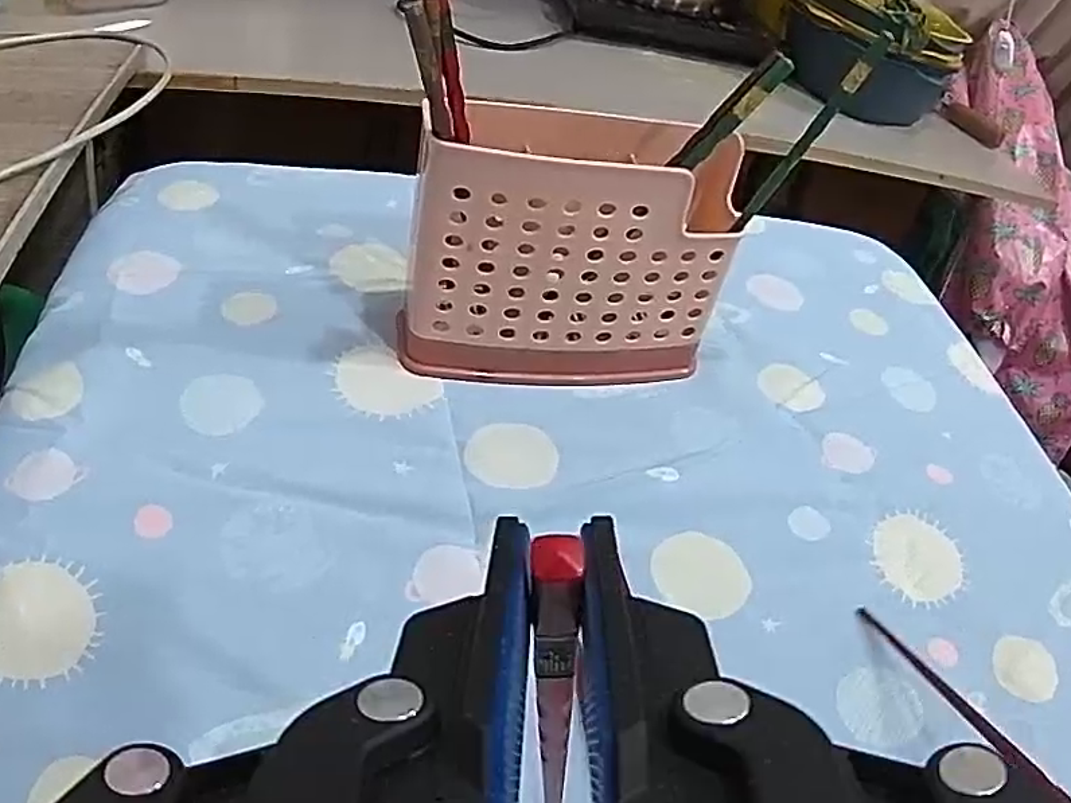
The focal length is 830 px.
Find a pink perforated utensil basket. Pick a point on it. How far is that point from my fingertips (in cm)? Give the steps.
Where the fingertips would meet: at (552, 537), depth ≈ 13.1 cm
Pink perforated utensil basket: at (563, 256), depth ≈ 44.3 cm
Forward = object depth - fingertip depth = 44.3 - 13.1 = 31.2 cm
Right of the fingertips ≈ 0.5 cm
Down from the fingertips ≈ -7.0 cm
Distance = sqrt(forward^2 + right^2 + down^2) = sqrt(31.2^2 + 0.5^2 + (-7.0)^2) = 32.0 cm
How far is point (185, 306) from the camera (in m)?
0.473
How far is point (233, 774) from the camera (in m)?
0.068
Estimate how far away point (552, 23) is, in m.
0.956
